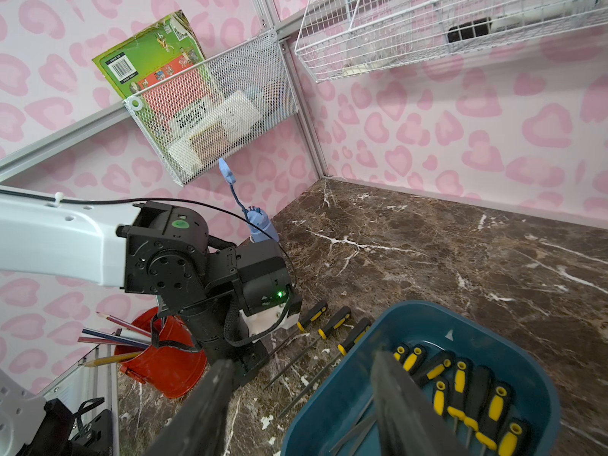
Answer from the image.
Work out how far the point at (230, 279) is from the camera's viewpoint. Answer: 25.2 cm
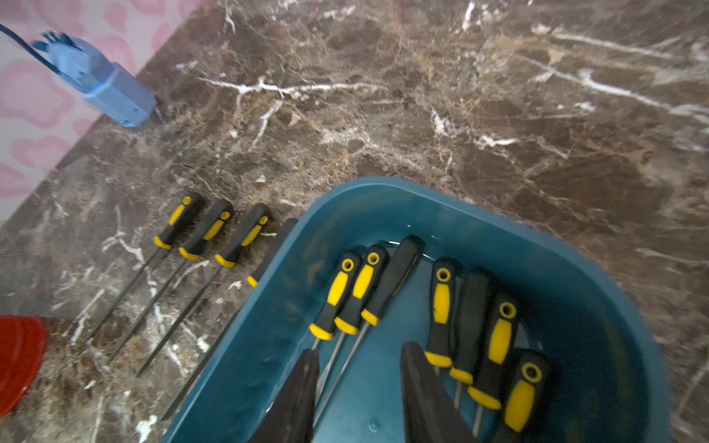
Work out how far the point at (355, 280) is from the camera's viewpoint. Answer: 18.0 cm
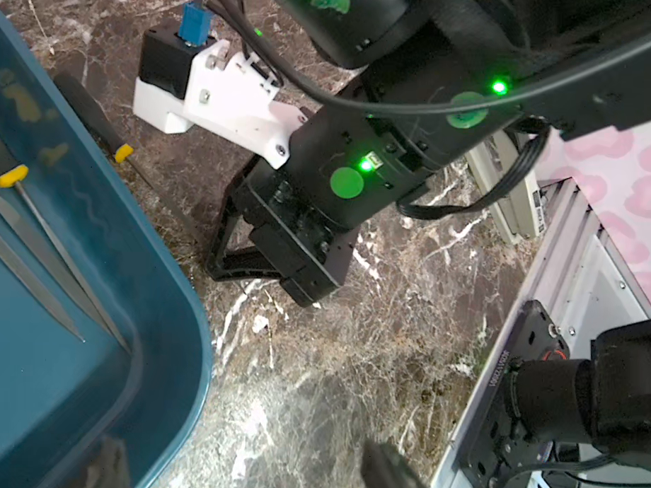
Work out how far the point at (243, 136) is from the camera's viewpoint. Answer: 22.8 cm
